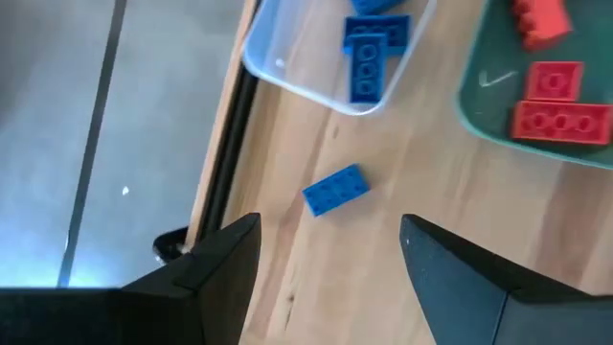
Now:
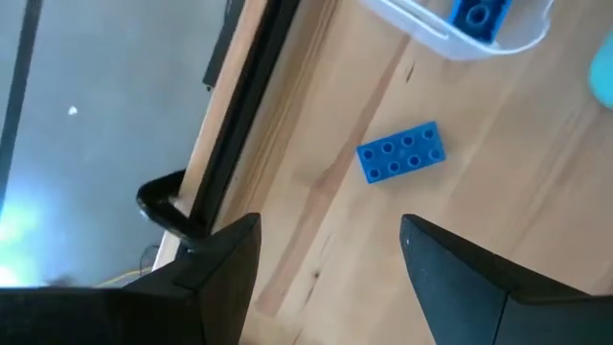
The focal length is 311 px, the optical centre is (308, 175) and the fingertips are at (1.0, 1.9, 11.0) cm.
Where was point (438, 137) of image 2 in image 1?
[359, 175]
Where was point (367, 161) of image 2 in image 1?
[310, 199]
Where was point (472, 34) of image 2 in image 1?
[366, 99]
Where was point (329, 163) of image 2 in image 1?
[288, 206]
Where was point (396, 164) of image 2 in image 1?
[331, 199]
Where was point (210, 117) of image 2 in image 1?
[204, 174]
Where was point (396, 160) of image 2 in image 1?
[330, 196]
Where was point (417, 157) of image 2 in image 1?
[345, 192]
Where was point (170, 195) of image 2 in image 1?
[178, 243]
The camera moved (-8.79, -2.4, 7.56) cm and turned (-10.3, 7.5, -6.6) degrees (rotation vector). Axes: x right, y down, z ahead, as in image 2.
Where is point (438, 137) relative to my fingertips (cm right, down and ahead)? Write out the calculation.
Match in image 1: (359, 175)
Lens distortion: small
Without the rotation = (359, 175) rotated by (10.3, -7.5, 6.6) degrees = (321, 122)
Shift in x = 321 - 438 = -117 px
Pixels from centre = 321 - 308 = 13 px
Depth = (focal length × move right - pixels from centre × move ahead) / shift = (311 × (-8.79) - 13 × 7.56) / (-117) = (-2733.69 - 98.28) / (-117) = -2831.97 / (-117) = 24.2 cm
Right of the camera = (x - centre x) × depth / focal length = (438 - 308) × 24.2 / 311 = 10.1 cm
Down from the camera = (y - centre y) × depth / focal length = (137 - 175) × 24.2 / 311 = -3.0 cm
From the fingertips = (right, down, depth) - fingertips = (10.1, -3.0, 24.2) - (1.0, 1.9, 11.0) = (9.1, -4.9, 13.2) cm
Is that point where the fingertips would close? no
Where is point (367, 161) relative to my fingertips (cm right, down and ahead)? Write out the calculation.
Match in image 1: (310, 199)
Lens distortion: small
Without the rotation = (310, 199) rotated by (10.3, -7.5, 6.6) degrees = (269, 141)
Shift in x = 269 - 367 = -98 px
Pixels from centre = 269 - 308 = -39 px
Depth = (focal length × move right - pixels from centre × move ahead) / shift = (311 × (-8.79) - (-39) × 7.56) / (-98) = (-2733.69 - (-294.84)) / (-98) = -2438.85 / (-98) = 24.9 cm
Right of the camera = (x - centre x) × depth / focal length = (367 - 308) × 24.9 / 311 = 4.7 cm
Down from the camera = (y - centre y) × depth / focal length = (161 - 175) × 24.9 / 311 = -1.1 cm
From the fingertips = (right, down, depth) - fingertips = (4.7, -1.1, 24.9) - (1.0, 1.9, 11.0) = (3.7, -3.0, 13.9) cm
Is that point where the fingertips would close? no
